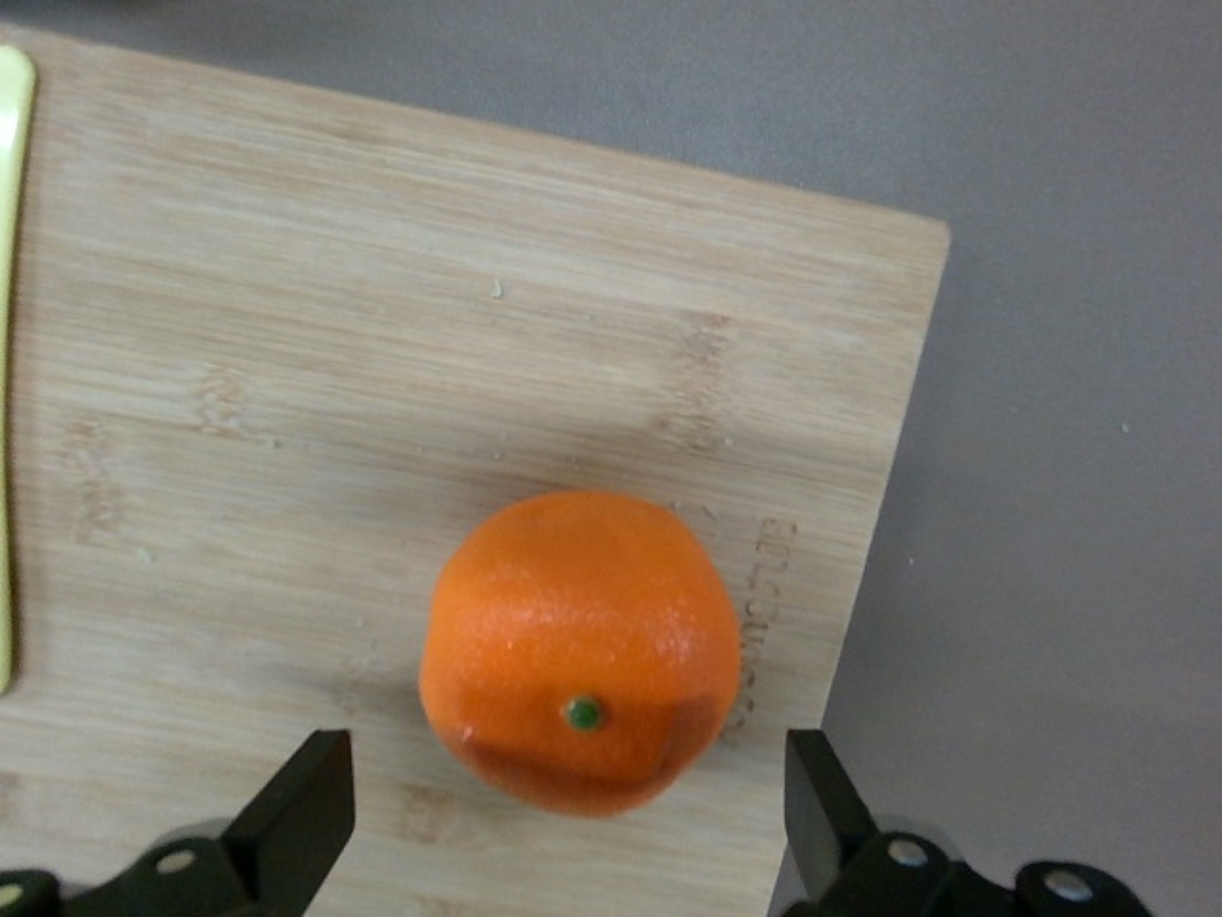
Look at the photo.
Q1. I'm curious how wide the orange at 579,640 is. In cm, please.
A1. 7

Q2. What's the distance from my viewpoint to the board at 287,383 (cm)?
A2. 19

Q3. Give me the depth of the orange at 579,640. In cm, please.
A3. 15

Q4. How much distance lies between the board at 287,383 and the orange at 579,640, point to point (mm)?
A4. 107

